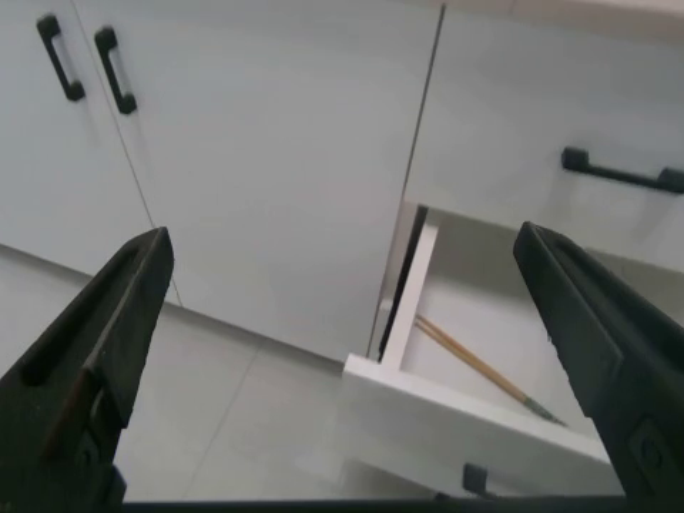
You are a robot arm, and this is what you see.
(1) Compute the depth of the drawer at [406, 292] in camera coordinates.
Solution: About 51.8 cm from the camera.
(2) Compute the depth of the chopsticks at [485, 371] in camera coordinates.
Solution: About 61.1 cm from the camera.
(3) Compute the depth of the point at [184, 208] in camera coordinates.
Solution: About 68.3 cm from the camera.
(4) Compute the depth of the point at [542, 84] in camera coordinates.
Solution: About 41.2 cm from the camera.
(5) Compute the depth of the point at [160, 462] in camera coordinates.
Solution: About 82.9 cm from the camera.
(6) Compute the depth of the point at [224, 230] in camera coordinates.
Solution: About 69.1 cm from the camera.
